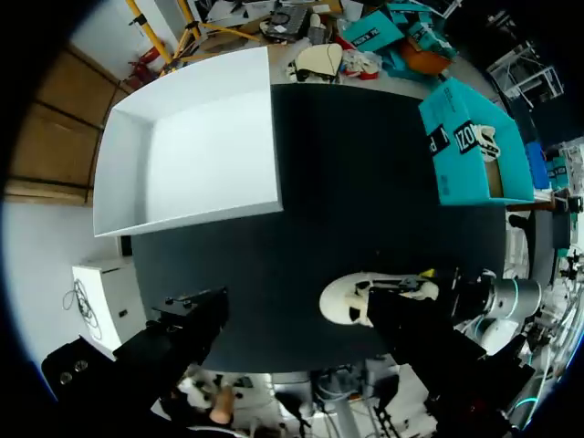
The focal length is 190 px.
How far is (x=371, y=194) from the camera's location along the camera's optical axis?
1.224ft

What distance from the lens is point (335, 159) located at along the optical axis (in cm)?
37.1

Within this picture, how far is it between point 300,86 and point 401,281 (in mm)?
485

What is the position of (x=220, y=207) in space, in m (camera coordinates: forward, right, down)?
(0.363, -0.153, -0.033)

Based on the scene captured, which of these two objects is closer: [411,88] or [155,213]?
[155,213]

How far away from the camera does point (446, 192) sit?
1.136 ft

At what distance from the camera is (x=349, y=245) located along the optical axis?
37.1 centimetres

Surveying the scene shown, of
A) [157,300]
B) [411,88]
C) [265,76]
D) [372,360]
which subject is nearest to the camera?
[265,76]

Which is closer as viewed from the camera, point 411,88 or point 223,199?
point 223,199

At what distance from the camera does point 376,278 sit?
1.138ft

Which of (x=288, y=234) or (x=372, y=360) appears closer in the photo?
(x=288, y=234)

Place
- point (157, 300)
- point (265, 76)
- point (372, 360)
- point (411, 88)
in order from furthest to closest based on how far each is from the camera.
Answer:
point (411, 88) > point (372, 360) > point (157, 300) > point (265, 76)

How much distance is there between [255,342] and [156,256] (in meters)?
0.298

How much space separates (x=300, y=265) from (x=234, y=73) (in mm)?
414

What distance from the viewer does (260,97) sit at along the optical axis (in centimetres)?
36.6

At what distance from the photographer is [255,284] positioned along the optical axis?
1.194 ft

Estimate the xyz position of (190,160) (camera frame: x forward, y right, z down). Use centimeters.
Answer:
(36.0, -23.4, -14.0)

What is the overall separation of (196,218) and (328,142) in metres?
0.290

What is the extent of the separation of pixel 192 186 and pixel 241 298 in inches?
10.05

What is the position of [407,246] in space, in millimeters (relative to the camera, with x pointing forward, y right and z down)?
(375, 243, 50)

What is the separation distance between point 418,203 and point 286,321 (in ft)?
1.283

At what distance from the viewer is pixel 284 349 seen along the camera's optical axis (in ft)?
1.197

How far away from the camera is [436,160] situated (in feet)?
1.193
